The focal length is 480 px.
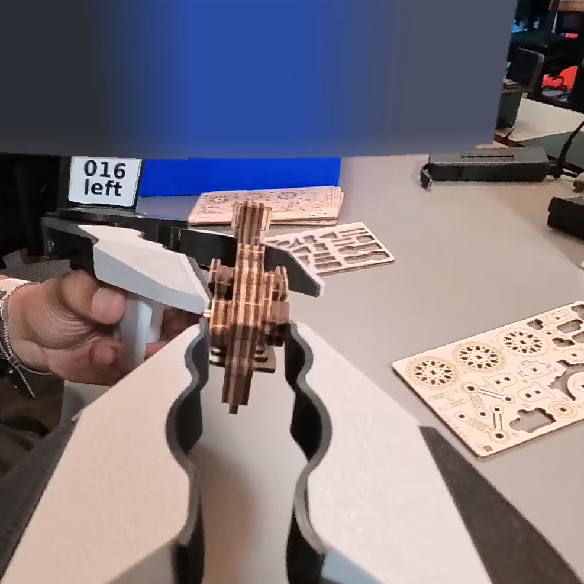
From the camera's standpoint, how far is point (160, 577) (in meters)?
0.06

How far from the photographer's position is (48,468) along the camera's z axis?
0.247ft

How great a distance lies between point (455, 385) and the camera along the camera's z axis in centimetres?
31.4

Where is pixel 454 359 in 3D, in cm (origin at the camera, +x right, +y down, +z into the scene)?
(11.0, 5.0, 33.6)

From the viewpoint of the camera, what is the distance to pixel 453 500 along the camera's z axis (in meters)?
0.07

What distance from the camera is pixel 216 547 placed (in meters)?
0.22

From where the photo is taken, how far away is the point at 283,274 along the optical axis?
0.16 m

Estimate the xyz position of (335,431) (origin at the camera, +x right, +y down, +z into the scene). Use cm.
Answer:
(0.8, 2.7, 9.0)

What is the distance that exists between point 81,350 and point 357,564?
0.776 feet

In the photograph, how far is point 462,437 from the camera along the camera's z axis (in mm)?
274

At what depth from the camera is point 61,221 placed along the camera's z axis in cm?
23.3

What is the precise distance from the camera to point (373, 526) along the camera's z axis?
2.73 inches

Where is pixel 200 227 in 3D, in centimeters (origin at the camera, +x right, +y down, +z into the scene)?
(-10.7, -6.7, 55.7)
